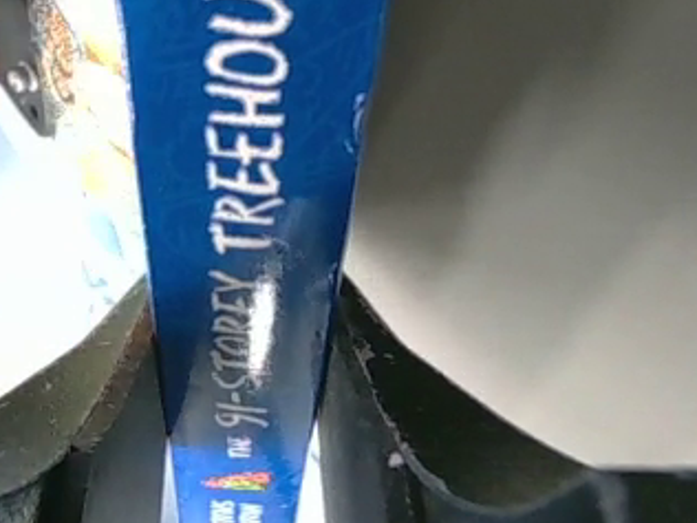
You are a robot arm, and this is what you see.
[INFO] larger camera distance the spot at 545,27 or the spot at 477,332: spot at 477,332
[INFO] depth to the spot at 195,486 (inches): 5.8
[INFO] point-to-point distance the spot at 243,91–the spot at 545,27 (inches): 3.7
[INFO] the spot at 682,175 distance from viewpoint (inches): 6.1
[INFO] farther from lens, the spot at 243,91 or the spot at 457,246: spot at 457,246
[INFO] measured depth of the spot at 316,259 (inches): 4.0
[INFO] distance from the spot at 477,332 to the spot at 682,175 (inches): 3.1
